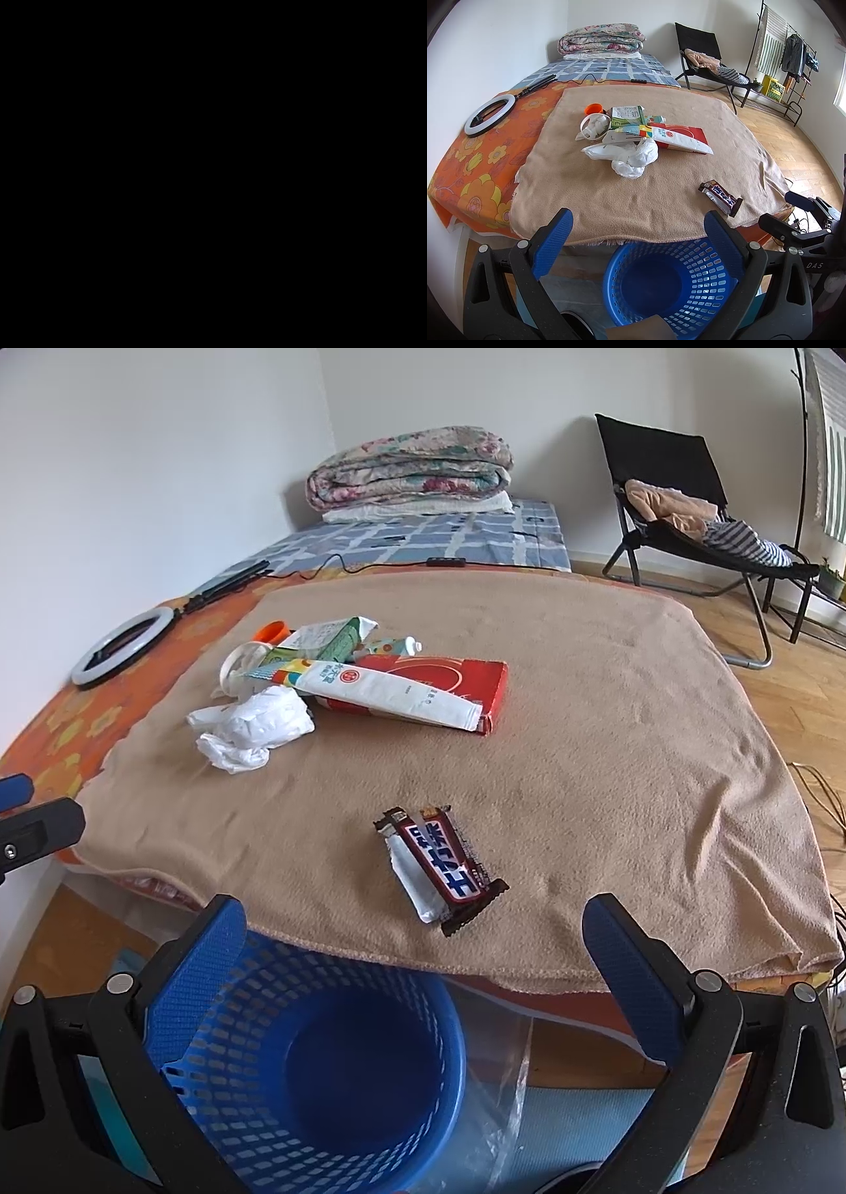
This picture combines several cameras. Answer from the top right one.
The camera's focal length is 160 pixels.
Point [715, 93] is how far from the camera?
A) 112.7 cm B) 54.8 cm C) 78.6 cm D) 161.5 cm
D
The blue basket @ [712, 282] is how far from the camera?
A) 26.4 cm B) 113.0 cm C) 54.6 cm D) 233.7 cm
A
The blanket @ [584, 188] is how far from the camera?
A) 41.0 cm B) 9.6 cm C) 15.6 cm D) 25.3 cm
D
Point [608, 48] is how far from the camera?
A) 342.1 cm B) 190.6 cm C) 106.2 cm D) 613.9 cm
C
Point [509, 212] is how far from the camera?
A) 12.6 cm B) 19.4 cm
B
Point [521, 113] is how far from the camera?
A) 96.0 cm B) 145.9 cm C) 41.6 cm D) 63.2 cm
C
